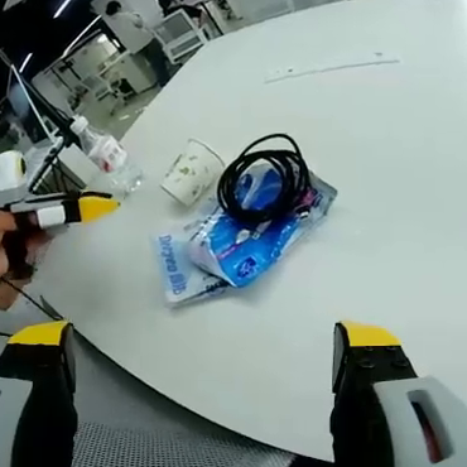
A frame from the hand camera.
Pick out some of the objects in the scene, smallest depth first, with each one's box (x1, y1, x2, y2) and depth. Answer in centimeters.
blue plastic package: [188, 164, 337, 288], 26.3 cm
coiled black cable: [217, 134, 310, 227], 27.3 cm
paper cup: [162, 139, 223, 206], 35.4 cm
clear plastic bottle: [71, 116, 143, 198], 44.5 cm
white office chair: [153, 10, 208, 64], 261.7 cm
white office chair: [82, 74, 112, 100], 439.1 cm

